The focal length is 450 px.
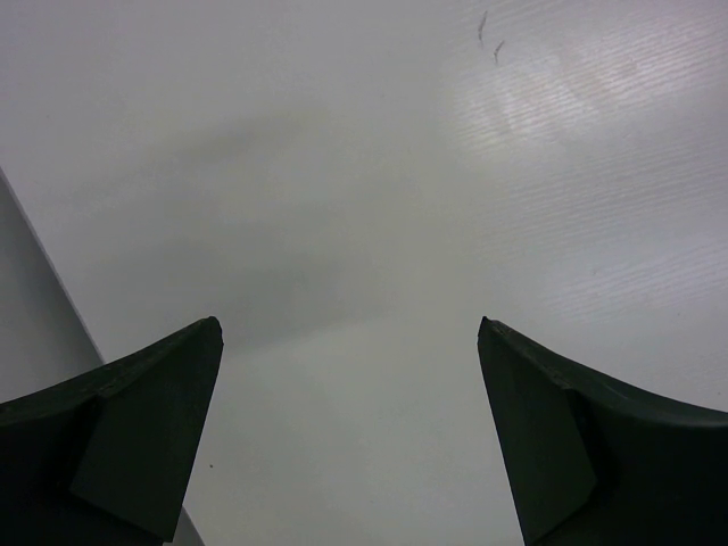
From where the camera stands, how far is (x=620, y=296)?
0.318 meters

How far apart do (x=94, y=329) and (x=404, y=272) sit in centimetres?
25.2

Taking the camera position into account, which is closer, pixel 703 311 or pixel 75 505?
pixel 75 505

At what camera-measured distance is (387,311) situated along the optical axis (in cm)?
33.3

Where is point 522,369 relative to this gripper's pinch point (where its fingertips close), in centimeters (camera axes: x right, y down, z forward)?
(4.4, 0.5, -4.1)

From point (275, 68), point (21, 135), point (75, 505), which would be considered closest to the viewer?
point (75, 505)

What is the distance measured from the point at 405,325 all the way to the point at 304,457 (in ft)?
0.495

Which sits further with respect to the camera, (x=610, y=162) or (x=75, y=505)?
(x=610, y=162)

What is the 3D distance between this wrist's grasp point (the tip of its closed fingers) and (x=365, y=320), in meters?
0.188

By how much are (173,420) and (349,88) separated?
0.778 ft

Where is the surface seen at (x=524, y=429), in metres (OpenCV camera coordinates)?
(0.038, 0.038, 0.107)

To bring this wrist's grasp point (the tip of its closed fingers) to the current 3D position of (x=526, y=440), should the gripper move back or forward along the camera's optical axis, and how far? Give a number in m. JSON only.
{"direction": "back", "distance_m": 0.043}

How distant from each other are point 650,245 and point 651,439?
0.967 feet

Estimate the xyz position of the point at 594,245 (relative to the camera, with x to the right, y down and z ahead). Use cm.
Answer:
(15.7, -2.0, 30.8)

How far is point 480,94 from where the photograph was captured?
0.283 meters

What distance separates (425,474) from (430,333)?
0.131 metres

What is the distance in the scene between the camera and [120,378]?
3.70 inches

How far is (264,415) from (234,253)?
0.460ft

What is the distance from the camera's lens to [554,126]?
0.939 ft

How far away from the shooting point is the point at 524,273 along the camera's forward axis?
31.8cm

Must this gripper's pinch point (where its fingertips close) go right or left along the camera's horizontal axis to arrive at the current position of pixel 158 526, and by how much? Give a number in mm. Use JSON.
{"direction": "left", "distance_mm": 43}

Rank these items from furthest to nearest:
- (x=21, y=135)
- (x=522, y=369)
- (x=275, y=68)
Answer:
(x=21, y=135) → (x=275, y=68) → (x=522, y=369)

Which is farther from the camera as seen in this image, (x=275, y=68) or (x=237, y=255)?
(x=237, y=255)

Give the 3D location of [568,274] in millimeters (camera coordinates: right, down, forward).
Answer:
(142, 1, 316)

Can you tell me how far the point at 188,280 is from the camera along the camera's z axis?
1.103 ft

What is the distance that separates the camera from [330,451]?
376 millimetres

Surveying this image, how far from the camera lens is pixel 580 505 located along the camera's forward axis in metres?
0.080
